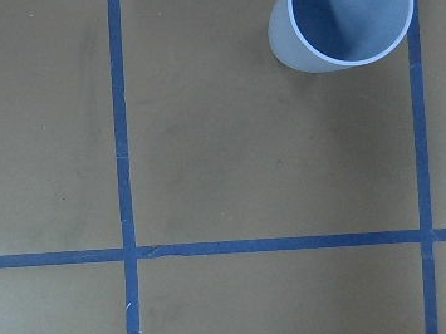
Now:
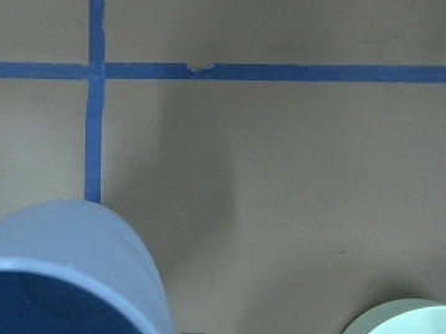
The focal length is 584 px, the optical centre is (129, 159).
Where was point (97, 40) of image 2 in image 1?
out of view
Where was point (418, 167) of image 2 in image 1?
[71, 327]
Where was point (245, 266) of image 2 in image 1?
out of view
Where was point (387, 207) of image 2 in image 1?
out of view
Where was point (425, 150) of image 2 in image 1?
[74, 314]
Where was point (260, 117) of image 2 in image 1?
out of view
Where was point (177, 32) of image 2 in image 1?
out of view
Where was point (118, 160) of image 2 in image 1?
out of view
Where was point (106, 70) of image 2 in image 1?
out of view
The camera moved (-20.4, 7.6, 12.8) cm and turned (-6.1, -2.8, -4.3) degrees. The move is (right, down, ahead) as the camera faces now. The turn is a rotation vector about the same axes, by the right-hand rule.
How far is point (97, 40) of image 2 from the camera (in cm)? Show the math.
Match in image 1: out of view, so can't triangulate
Estimated depth ≈ 35.1 cm
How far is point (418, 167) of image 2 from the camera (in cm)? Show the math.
Match in image 1: (71, 327)
Lens distortion: small
With the camera's turn undone = (71, 327) rotated by (6.1, 2.8, 4.3) degrees = (91, 257)
Shift in x = 91 - 418 = -327 px
Pixels from centre = 91 - 129 = -38 px
Depth = (focal length * move right - pixels from centre * move ahead) / shift = (584 * (-20.4) - (-38) * 12.8) / (-327) = (-11913.6 - (-486.4)) / (-327) = -11427.2 / (-327) = 34.9 cm
